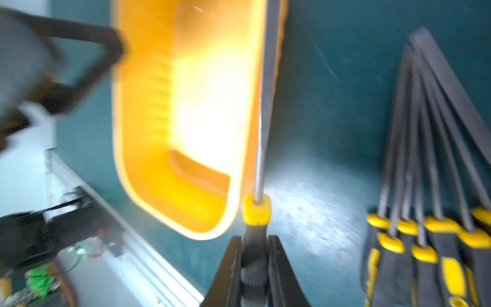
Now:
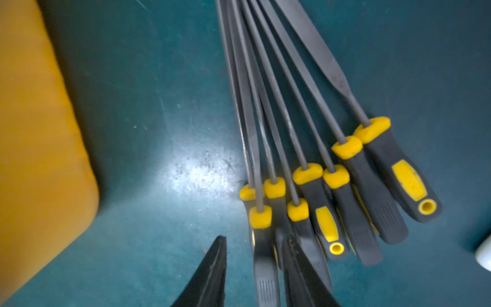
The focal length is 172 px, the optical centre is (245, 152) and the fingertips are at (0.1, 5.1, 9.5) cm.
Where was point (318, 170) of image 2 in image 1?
[453, 226]
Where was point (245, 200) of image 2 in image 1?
[373, 225]
